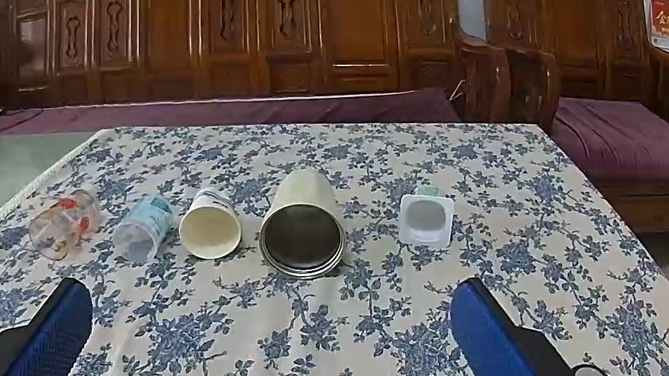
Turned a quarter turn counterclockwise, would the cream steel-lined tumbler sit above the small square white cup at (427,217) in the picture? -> no
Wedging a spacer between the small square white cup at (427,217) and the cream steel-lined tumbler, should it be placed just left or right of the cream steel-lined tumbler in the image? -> right
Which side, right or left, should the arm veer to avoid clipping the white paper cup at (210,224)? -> right
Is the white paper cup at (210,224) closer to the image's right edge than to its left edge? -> no
